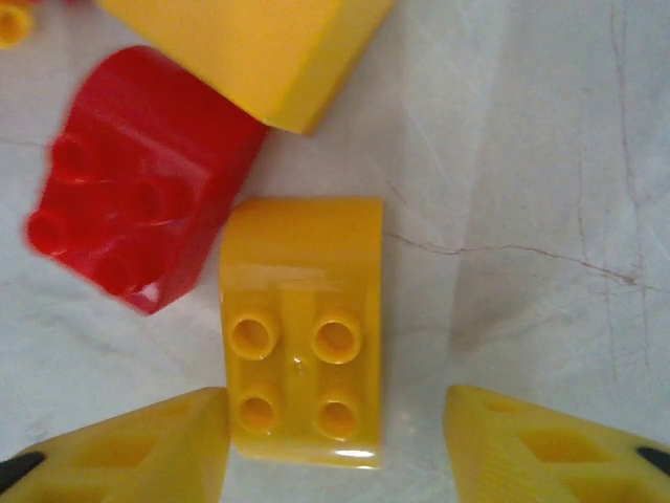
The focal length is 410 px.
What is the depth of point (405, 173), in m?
0.09
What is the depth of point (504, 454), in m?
0.06
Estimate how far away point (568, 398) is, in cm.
9.4
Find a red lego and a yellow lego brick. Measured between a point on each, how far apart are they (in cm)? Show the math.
Red lego: pixel (154, 152), depth ≈ 7.7 cm
Yellow lego brick: pixel (300, 269), depth ≈ 7.9 cm
Difference across the image ≈ 3.5 cm
Depth difference = 7.9 - 7.7 = 0.2 cm
Distance = sqrt(difference across the image^2 + depth difference^2) = sqrt(3.5^2 + 0.2^2) = 3.5 cm
